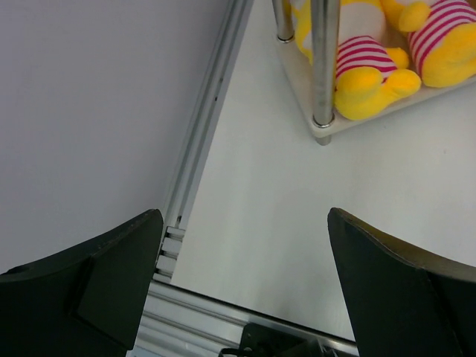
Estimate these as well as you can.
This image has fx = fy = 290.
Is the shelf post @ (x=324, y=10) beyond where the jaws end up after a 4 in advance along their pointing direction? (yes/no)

yes

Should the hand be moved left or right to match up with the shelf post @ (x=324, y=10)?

I'd say right.

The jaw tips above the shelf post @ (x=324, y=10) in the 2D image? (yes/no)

No.

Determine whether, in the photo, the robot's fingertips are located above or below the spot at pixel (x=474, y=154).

In the photo, the robot's fingertips are below the spot at pixel (x=474, y=154).

